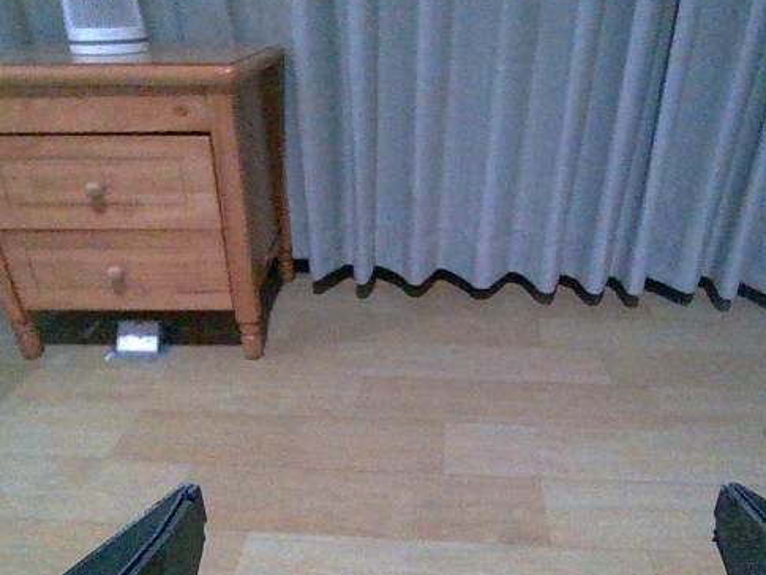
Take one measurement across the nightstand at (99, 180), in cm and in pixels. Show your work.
Real size ≈ 39.3 cm
Edge pixels: (96, 59), (103, 308)
Apparent size = sqrt((103 - 96)^2 + (308 - 59)^2) = 249 px
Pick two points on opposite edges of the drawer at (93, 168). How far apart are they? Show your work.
Real size ≈ 14.1 cm
Edge pixels: (93, 136), (93, 228)
Apparent size = 228 - 136 = 92 px
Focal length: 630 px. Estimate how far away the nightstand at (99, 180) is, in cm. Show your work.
Distance from the camera = focal length * real size / apparent size = 630 * 39.3 / 249 = 99.4 cm
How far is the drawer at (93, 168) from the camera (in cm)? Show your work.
Distance from the camera = focal length * real size / apparent size = 630 * 14.1 / 92 = 96.6 cm
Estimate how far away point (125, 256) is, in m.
1.02
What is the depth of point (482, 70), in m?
1.14
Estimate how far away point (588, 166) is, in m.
1.22
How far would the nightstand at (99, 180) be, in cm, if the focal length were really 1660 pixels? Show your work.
Distance from the camera = focal length * real size / apparent size = 1660 * 39.3 / 249 = 262.0 cm
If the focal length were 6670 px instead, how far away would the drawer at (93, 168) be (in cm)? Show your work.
Distance from the camera = focal length * real size / apparent size = 6670 * 14.1 / 92 = 1022.2 cm
